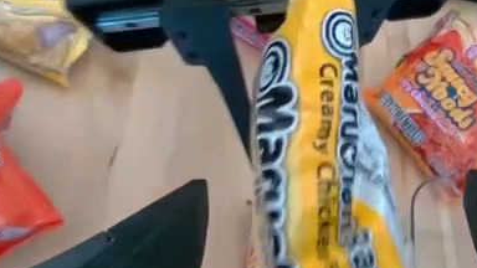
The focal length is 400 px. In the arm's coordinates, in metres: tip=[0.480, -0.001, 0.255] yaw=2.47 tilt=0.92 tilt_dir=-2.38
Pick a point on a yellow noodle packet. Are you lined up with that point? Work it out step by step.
Yellow noodle packet: pixel (323, 144)
Going straight down, the gripper lands at: (329, 198)
Offset right in the picture ≈ -0.005 m
Offset up in the picture ≈ 0.008 m
Picture right, in the arm's axes = (cos(yaw), sin(yaw)) = (cos(2.47), sin(2.47)) = (-0.783, 0.622)
Picture up, in the arm's axes = (-sin(yaw), cos(yaw)) = (-0.622, -0.783)
Move = offset right × picture right + offset up × picture up = -0.005 × (-0.783, 0.622) + 0.008 × (-0.622, -0.783) = (-0.001, -0.009) m
New position = tip + move = (0.480, -0.001) + (-0.001, -0.009) = (0.479, -0.010) m
Distance to move = √((-0.001)² + (-0.009)²) = 0.009 m
Lined up (within 0.02 m)? 0.009 < 0.02, so yes
